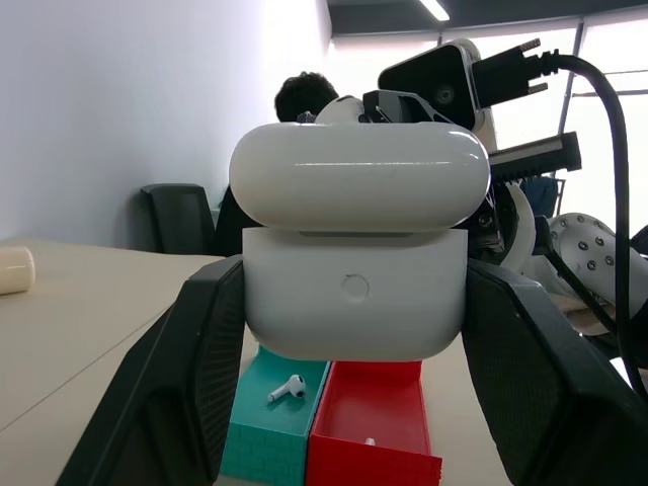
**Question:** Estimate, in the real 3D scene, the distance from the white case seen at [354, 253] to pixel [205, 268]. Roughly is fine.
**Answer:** 33 millimetres.

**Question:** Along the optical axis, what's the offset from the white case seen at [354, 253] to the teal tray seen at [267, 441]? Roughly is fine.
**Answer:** 148 millimetres.

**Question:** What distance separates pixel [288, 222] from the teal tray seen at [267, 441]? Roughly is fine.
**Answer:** 197 millimetres.

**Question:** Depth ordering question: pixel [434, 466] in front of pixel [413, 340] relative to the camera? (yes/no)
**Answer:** No.

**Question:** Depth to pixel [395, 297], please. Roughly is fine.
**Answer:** 85 millimetres.

